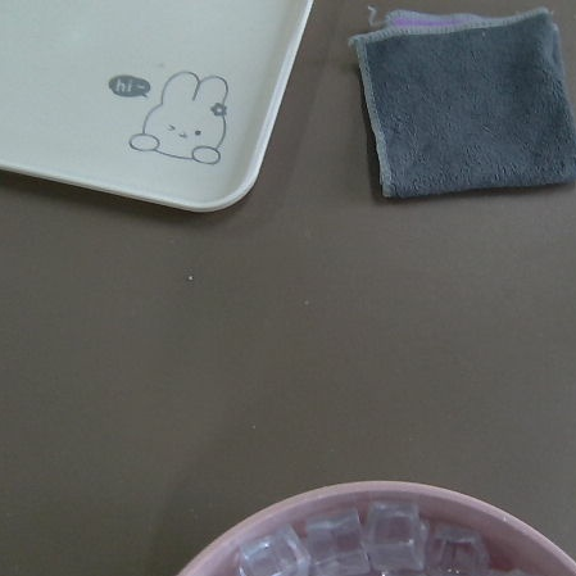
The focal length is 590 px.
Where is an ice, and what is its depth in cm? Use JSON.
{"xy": [394, 529], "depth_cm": 24.3}
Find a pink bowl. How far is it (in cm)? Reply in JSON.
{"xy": [517, 545], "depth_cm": 23.2}
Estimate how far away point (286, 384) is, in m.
0.334
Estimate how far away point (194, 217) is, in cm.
36.3
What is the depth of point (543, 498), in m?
0.314
